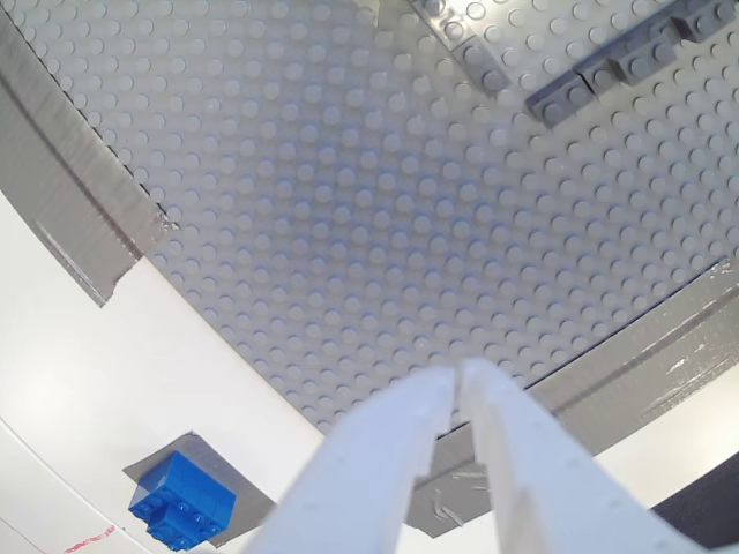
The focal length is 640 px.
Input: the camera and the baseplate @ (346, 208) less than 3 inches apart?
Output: No
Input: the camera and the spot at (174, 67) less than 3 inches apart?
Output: No
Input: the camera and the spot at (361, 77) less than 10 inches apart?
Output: Yes
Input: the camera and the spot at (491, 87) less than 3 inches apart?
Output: No
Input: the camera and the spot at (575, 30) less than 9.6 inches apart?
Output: Yes
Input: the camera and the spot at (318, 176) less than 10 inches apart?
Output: Yes
